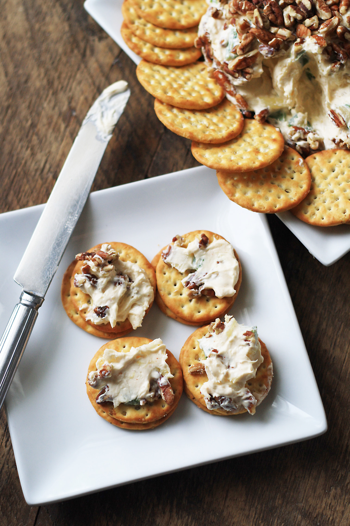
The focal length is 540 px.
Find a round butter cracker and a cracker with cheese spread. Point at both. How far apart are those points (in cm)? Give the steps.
Round butter cracker: pixel (135, 410), depth ≈ 34.0 cm
Cracker with cheese spread: pixel (226, 368), depth ≈ 33.1 cm
Offset across the image ≈ 6.4 cm
Depth offset = 34.0 - 33.1 = 0.9 cm
Distance = √(offset across the image² + depth offset²) = √(6.4² + 0.9²) = 6.5 cm
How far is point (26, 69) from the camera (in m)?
0.421
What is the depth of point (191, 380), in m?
0.347
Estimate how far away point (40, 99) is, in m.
0.416
